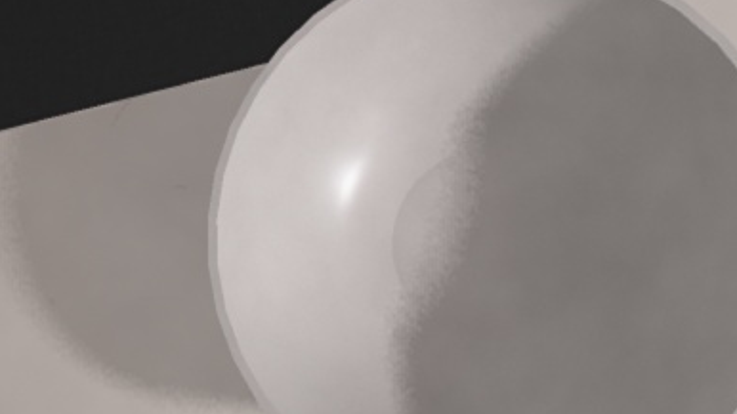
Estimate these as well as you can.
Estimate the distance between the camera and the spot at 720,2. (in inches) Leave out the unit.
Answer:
10
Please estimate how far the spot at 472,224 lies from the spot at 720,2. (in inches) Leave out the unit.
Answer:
5
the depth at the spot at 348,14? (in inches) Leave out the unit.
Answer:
9
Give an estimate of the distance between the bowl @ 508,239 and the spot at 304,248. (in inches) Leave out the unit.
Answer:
3
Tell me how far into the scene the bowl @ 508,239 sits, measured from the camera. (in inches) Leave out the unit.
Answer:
10
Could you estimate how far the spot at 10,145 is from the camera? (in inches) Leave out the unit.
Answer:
12
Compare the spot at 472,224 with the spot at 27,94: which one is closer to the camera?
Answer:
spot at 472,224
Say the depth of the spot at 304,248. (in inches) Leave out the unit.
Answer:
10
